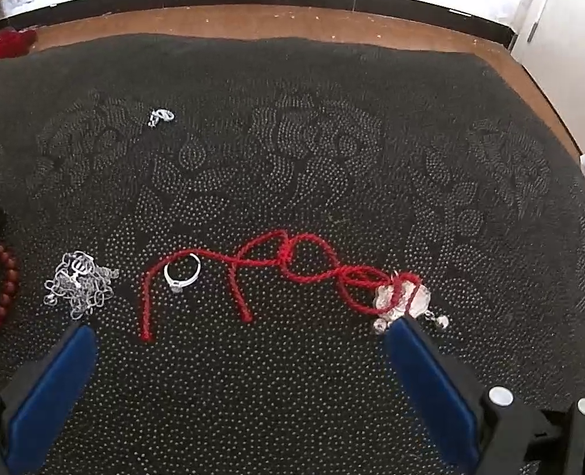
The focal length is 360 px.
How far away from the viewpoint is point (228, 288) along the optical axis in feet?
0.564

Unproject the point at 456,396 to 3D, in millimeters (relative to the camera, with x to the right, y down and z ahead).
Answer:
(42, 39, 76)

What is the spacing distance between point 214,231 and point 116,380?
9.2 centimetres

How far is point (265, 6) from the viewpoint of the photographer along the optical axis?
1.224m

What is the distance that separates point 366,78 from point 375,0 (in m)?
1.289

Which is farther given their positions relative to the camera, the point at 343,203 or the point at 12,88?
the point at 12,88

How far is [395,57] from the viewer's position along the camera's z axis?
0.985 ft

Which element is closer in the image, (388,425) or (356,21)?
(388,425)

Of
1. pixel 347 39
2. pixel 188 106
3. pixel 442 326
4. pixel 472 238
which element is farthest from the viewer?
pixel 347 39

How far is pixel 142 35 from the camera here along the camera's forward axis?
28.9 cm

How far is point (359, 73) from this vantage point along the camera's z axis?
27.6cm

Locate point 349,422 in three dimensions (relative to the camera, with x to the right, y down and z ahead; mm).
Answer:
(28, 83, 145)

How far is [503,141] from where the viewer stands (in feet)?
0.841

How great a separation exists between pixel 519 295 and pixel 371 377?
110mm

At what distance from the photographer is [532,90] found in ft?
3.834

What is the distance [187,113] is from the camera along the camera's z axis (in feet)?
0.760

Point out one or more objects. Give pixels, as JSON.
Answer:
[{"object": "red cord", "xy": [289, 261]}]

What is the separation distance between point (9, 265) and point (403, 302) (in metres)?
0.216
